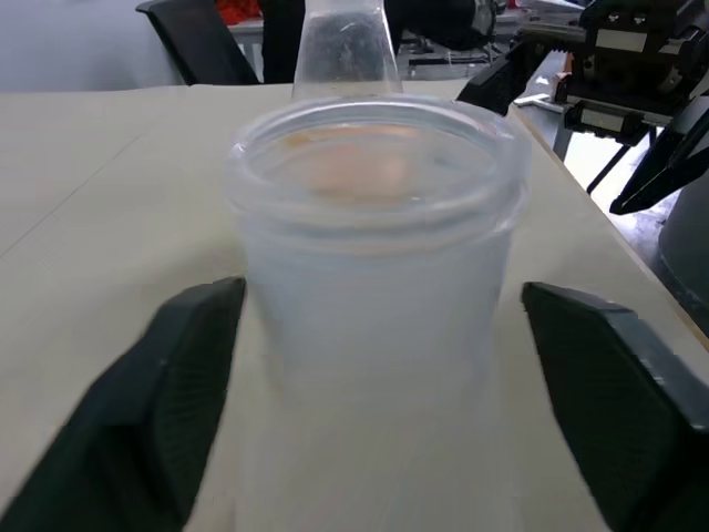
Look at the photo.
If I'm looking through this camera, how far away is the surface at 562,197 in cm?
I'd say 30.0 cm.

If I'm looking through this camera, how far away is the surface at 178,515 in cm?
I'd say 6.7 cm.

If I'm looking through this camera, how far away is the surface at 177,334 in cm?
I'd say 6.7 cm.

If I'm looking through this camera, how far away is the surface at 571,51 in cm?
I'd say 21.7 cm.

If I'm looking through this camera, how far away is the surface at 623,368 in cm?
I'd say 6.6 cm.

